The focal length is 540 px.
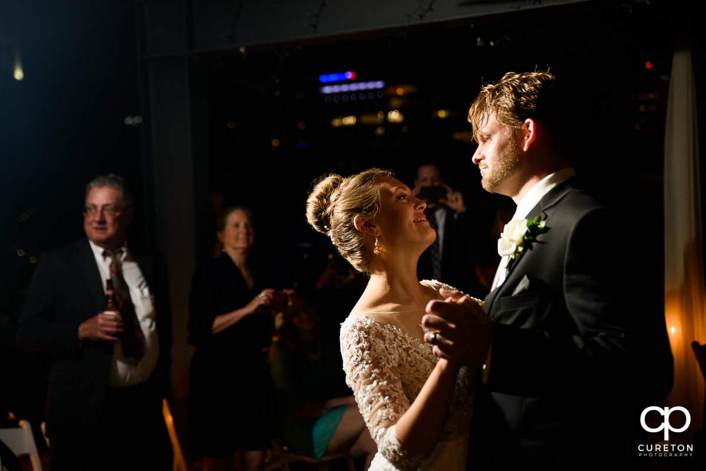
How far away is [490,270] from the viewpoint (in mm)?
3822

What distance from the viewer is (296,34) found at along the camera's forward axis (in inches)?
157

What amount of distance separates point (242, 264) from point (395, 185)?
195cm

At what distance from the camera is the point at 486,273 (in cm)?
379

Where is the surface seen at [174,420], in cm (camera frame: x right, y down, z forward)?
(-140, 145, 422)

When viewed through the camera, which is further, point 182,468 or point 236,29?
point 236,29

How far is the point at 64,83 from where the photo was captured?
3.86 meters

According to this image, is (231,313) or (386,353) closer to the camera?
(386,353)

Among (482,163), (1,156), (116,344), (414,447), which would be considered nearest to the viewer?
(414,447)

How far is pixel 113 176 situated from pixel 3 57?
1.22 m

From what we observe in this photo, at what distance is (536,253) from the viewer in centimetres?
136

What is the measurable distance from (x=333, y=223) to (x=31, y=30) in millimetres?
3125

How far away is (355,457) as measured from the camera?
298 cm

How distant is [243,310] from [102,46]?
96.3 inches

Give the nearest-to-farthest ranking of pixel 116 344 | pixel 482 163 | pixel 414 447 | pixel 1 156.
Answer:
pixel 414 447
pixel 482 163
pixel 116 344
pixel 1 156

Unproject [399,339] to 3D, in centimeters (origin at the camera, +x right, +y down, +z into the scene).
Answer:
(14, 31, 160)

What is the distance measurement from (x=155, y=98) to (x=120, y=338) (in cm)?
221

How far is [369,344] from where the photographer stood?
1541mm

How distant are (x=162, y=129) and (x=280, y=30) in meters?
1.27

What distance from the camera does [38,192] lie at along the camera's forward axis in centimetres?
371

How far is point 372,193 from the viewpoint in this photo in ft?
5.61

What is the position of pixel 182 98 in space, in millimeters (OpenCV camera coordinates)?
(-1367, -1101, 4320)

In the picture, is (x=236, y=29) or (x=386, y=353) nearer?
(x=386, y=353)
